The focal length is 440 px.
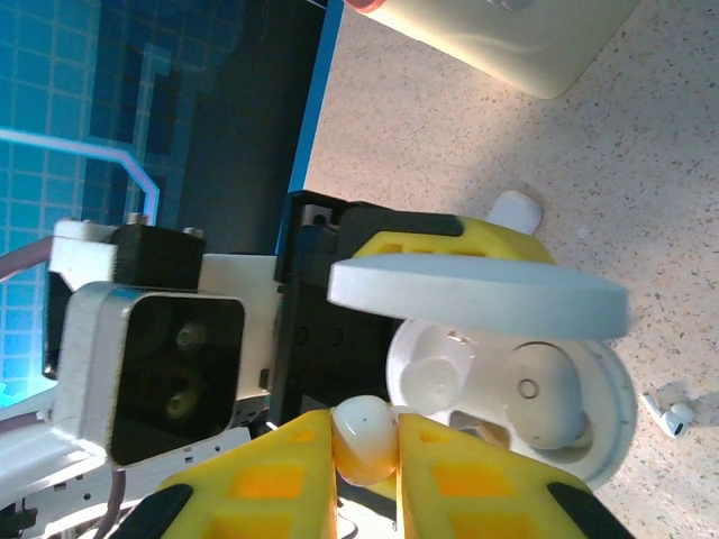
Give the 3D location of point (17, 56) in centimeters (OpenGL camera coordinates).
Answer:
(-40.7, 25.7, -51.6)

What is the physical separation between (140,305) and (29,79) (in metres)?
0.605

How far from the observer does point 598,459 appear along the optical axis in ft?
0.278

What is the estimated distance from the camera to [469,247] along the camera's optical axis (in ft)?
0.374

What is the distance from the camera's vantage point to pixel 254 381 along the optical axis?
0.160m

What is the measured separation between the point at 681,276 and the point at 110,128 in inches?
26.07

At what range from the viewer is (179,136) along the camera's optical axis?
2.111 feet

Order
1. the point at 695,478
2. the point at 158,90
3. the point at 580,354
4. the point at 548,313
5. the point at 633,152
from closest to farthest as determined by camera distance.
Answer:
the point at 548,313
the point at 580,354
the point at 695,478
the point at 633,152
the point at 158,90

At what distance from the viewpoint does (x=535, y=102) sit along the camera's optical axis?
389 mm

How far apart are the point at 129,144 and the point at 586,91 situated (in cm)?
57.0

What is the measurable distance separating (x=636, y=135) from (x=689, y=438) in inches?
8.45

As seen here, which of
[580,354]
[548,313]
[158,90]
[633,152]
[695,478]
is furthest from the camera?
[158,90]

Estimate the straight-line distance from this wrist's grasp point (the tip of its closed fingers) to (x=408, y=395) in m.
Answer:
0.025

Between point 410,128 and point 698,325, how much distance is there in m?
0.348

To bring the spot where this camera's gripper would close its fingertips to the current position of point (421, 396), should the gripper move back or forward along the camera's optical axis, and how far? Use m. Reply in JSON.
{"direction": "forward", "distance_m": 0.020}

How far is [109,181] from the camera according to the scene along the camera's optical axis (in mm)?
613

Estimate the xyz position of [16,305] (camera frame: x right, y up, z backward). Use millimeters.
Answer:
(-446, -41, -563)

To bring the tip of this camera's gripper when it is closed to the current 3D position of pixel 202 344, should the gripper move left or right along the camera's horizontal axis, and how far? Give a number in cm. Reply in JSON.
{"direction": "left", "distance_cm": 4.4}

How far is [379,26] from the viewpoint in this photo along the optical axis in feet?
1.887

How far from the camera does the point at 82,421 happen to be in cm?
10.0

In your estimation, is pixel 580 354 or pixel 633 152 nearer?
pixel 580 354

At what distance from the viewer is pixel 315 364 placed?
0.506 ft

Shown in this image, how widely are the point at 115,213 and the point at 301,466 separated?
0.669 meters

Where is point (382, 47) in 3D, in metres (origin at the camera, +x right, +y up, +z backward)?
(0.028, 0.293, -0.566)

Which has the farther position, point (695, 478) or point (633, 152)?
point (633, 152)

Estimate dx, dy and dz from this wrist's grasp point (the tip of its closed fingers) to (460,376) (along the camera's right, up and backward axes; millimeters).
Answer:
(22, 10, -11)

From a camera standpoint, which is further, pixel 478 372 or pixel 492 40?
pixel 492 40
